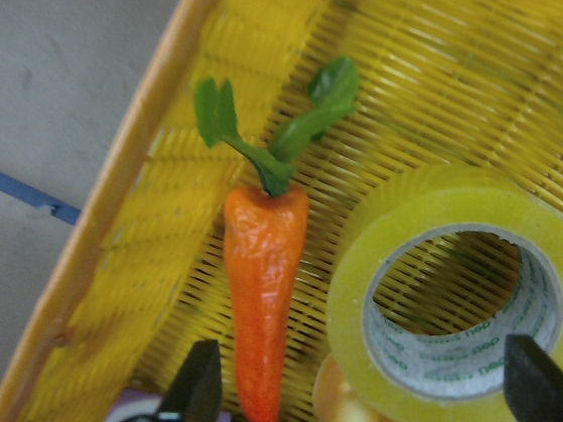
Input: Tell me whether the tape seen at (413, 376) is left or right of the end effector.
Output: right
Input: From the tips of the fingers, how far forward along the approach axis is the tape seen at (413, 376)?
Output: 0.039m
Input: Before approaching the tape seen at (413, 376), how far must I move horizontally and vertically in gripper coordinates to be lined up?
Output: right by 0.026m, down by 0.030m
